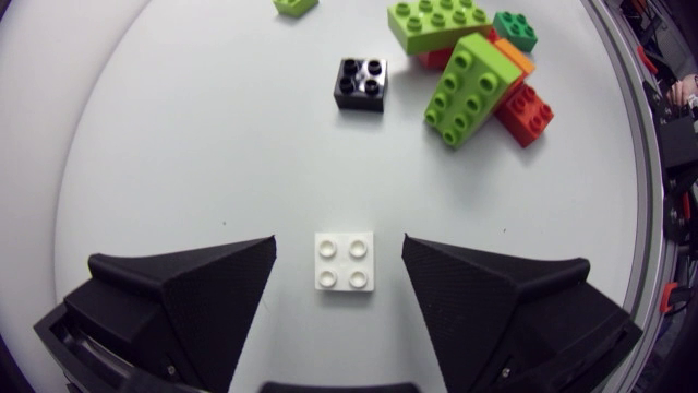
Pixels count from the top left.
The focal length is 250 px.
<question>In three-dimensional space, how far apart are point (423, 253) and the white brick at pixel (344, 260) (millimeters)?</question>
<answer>My estimate is 44 mm.</answer>
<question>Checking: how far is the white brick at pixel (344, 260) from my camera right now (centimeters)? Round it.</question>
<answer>Its depth is about 12 cm.</answer>
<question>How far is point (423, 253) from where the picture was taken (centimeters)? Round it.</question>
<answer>About 9 cm.</answer>
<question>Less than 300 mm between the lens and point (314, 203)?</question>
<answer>Yes</answer>
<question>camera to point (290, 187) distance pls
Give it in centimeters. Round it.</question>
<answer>Close to 16 cm.</answer>
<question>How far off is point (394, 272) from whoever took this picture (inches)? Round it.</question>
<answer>Estimated at 5 in.</answer>
